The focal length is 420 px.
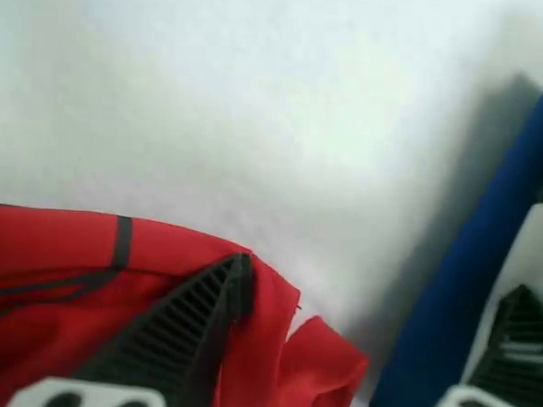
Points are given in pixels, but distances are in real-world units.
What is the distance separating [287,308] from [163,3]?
100 millimetres

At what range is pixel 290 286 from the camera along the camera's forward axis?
133 millimetres

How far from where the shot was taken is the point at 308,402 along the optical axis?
0.428 feet

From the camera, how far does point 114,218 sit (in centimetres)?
12.2

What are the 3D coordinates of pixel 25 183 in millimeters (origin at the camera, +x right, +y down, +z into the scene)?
(-75, -6, 127)

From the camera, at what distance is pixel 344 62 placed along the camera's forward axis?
13.1 centimetres

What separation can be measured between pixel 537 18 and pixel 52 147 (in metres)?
0.16

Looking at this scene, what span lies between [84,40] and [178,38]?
0.03 m

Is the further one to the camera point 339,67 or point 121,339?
point 339,67

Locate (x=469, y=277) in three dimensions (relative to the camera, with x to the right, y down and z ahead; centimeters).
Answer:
(6.3, 2.3, 13.6)

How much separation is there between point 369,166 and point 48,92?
3.97 inches

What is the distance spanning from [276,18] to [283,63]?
0.01m

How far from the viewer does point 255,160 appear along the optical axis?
0.13 meters

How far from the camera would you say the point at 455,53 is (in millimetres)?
133

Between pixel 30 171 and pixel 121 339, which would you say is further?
pixel 30 171

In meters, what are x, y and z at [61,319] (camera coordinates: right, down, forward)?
(-0.061, 0.034, 0.120)

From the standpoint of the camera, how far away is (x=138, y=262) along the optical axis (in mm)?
123

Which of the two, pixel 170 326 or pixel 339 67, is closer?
pixel 170 326

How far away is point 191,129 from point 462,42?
0.09 m

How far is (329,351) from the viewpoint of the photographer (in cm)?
12.9

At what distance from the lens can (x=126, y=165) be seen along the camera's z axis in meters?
0.13
